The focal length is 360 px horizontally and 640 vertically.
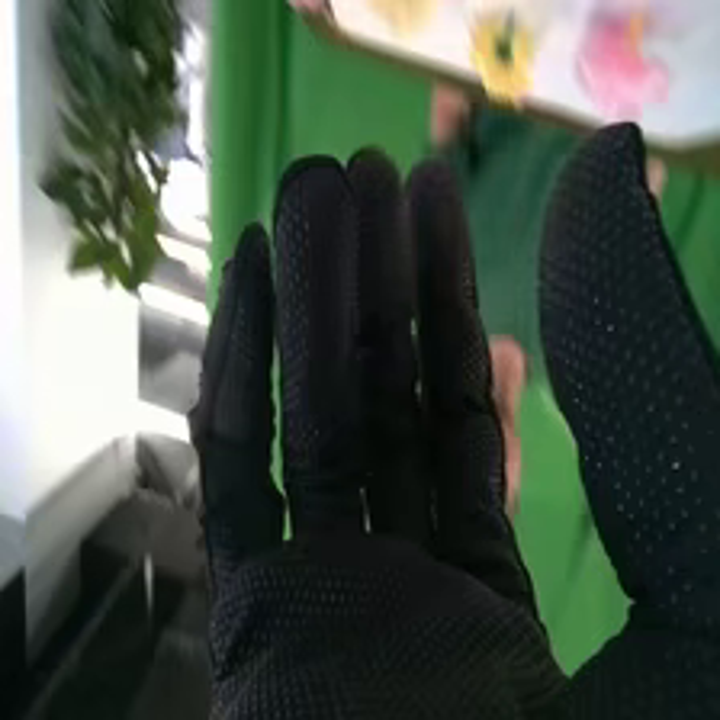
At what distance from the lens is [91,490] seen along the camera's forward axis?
9.066ft

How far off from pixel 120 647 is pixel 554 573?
2414mm

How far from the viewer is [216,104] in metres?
1.27

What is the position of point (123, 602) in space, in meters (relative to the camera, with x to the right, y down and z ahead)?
(-1.566, 0.901, 2.351)

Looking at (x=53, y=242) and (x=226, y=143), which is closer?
(x=226, y=143)

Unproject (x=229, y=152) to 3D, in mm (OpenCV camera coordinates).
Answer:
(-482, -416, 1304)

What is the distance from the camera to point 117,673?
2.11 m

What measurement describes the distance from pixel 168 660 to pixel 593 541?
2.22 meters

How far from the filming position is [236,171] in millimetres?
1324

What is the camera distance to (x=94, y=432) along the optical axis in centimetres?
274.7

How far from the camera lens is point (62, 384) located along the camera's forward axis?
7.845 feet

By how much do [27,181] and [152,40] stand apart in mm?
906

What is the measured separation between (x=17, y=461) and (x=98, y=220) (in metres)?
0.95

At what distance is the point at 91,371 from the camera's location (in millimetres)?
2659

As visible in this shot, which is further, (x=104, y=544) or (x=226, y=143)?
(x=104, y=544)

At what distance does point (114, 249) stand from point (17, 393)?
0.75 meters

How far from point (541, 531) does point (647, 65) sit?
1326 millimetres

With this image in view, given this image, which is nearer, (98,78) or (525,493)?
(525,493)

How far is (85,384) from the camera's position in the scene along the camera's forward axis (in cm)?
260.5

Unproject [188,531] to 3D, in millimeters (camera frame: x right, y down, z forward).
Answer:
(-1309, 732, 2694)

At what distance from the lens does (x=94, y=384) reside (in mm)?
2700
